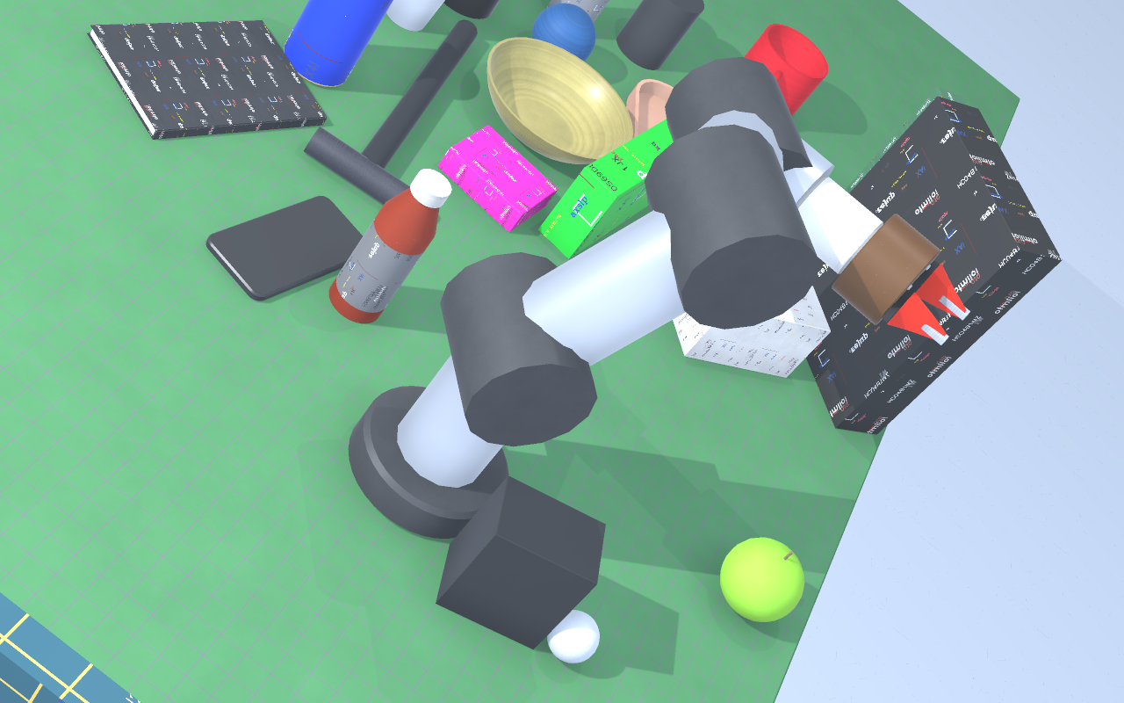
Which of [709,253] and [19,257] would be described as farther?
[19,257]

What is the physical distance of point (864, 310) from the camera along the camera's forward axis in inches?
51.75

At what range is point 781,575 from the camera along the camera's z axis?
136.5 cm

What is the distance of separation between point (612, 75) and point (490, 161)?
0.321 m

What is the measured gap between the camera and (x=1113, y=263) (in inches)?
165.19

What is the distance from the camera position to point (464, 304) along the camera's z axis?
1.200 metres

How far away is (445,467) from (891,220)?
397 mm

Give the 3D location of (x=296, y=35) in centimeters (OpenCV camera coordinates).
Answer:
(-24.6, -29.2, 154.1)

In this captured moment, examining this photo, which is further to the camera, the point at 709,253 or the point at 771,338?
the point at 771,338

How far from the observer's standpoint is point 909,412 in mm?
3285

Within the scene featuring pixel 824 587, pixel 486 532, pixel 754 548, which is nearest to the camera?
pixel 486 532

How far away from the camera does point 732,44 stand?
2.045 metres

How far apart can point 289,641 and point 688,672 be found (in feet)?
1.130

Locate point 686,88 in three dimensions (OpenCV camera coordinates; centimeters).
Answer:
(10.0, -21.2, 134.4)

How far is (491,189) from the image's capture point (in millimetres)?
1560

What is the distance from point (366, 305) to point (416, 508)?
0.205 meters

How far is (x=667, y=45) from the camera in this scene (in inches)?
73.89
